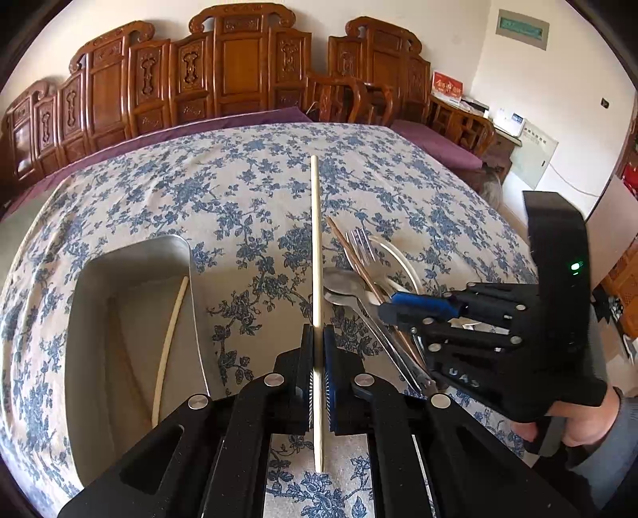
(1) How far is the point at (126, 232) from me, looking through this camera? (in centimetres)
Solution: 25.3 centimetres
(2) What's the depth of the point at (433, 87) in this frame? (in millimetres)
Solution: 1157 millimetres
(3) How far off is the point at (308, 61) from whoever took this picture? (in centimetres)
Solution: 90.3 centimetres
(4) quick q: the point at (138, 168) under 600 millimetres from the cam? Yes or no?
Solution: yes
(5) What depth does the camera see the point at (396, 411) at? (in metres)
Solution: 0.064 metres
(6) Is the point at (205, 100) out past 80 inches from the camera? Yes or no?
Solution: no
